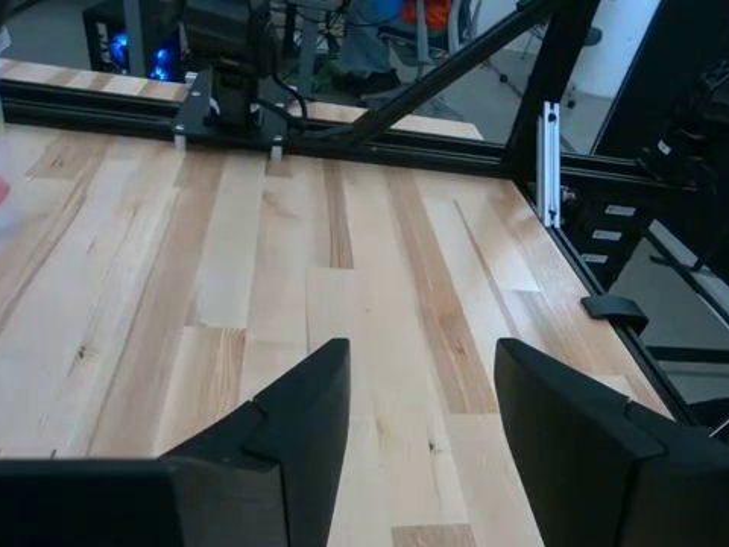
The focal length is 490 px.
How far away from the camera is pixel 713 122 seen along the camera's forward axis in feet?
2.004

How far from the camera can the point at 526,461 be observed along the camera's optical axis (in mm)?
88

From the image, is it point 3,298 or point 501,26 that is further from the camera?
point 501,26

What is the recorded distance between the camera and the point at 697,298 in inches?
80.52

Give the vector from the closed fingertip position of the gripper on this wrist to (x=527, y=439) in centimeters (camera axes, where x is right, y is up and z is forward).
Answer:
(1.5, -1.0, -2.2)

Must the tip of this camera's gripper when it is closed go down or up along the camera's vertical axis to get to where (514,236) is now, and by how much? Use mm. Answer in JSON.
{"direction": "up", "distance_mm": 61}

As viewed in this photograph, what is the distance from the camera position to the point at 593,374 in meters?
0.380

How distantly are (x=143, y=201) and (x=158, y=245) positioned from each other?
0.073m

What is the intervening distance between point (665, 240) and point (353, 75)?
77.99 inches

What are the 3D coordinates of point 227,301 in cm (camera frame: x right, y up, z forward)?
(-10.5, -2.2, 38.1)

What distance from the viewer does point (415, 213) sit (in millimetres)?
533

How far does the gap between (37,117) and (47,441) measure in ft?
1.399

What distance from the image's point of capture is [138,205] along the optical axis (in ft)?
1.519

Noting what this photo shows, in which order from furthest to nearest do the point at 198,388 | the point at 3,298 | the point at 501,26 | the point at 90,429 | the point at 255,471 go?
the point at 501,26, the point at 3,298, the point at 198,388, the point at 90,429, the point at 255,471

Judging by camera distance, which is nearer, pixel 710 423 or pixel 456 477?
pixel 456 477

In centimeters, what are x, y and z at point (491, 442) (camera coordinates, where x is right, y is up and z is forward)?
(8.3, -11.0, 31.6)

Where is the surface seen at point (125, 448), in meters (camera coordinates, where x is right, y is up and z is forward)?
(-0.133, -0.097, 0.275)

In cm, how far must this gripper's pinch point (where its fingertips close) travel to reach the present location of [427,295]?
32.0

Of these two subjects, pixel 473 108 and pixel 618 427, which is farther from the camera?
pixel 473 108

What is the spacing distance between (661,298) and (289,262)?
80.46 inches

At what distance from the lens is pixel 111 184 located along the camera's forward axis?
0.483 meters

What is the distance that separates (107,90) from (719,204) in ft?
7.806

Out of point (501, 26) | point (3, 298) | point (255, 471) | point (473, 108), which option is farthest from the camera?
point (473, 108)

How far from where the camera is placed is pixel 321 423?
74 millimetres

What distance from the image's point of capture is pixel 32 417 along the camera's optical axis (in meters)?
0.282

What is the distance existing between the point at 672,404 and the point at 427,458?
20.8cm

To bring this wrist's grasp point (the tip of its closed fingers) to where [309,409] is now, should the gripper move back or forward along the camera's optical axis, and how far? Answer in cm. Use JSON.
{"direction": "back", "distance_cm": 3.8}
